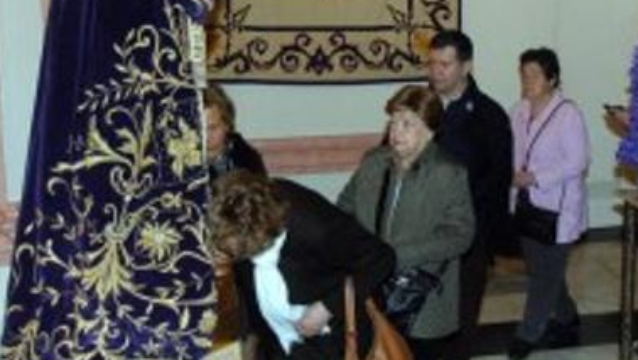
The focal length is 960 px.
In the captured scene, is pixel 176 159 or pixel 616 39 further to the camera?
pixel 616 39

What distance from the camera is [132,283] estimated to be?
8.00ft

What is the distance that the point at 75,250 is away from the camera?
7.98 ft

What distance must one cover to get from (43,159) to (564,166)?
290 cm

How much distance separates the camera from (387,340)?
3.08 metres

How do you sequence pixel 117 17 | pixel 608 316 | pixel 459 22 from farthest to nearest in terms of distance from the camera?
pixel 459 22 → pixel 608 316 → pixel 117 17

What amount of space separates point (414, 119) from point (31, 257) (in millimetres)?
1565

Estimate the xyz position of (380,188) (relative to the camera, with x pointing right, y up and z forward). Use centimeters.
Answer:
(24, -3, 367)

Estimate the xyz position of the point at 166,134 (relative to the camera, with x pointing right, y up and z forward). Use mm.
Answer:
(-387, 117, 2435)

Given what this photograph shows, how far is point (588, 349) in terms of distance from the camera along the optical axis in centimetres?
501

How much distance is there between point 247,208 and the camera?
2.76 m

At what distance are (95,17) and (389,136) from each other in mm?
1498

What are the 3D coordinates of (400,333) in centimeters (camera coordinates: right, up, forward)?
(29, -54, 344)

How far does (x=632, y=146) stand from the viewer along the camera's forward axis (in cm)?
405

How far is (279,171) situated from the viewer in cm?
655

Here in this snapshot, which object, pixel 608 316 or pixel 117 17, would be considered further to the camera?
pixel 608 316

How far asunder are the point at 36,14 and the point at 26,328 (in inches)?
91.4

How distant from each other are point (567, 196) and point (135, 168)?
9.22 ft

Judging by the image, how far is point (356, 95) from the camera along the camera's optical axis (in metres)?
6.63

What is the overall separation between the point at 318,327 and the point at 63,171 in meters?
0.94

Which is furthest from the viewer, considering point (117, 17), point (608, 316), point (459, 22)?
point (459, 22)

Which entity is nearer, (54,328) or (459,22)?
(54,328)

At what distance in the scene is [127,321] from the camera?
2.44 m
